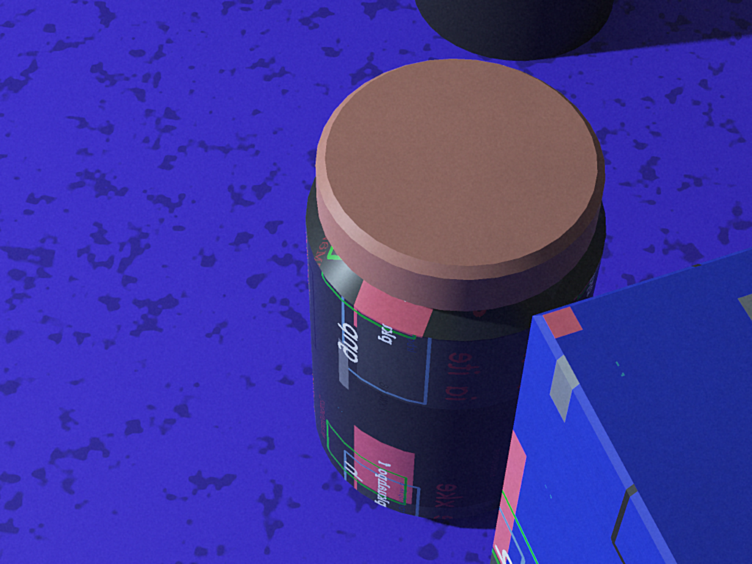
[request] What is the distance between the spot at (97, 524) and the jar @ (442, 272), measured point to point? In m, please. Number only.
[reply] 0.136
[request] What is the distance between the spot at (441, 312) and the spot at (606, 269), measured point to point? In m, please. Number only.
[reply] 0.133
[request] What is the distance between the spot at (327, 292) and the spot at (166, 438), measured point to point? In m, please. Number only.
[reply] 0.095
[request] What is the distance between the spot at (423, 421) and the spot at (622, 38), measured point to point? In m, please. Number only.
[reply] 0.199
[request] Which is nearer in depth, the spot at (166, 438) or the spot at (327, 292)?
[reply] spot at (327, 292)
